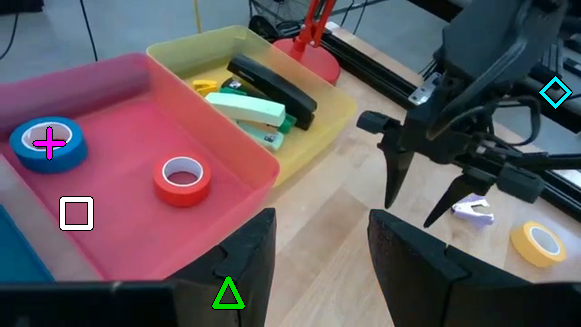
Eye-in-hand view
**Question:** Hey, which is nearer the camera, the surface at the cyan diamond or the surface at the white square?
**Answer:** surface at the white square

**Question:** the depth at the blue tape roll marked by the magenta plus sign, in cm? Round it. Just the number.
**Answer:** 32

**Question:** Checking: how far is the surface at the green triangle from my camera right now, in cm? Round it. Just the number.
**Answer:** 6

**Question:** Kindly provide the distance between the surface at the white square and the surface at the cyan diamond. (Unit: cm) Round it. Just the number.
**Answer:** 98

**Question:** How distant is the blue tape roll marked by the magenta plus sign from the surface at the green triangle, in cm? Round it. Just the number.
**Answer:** 37

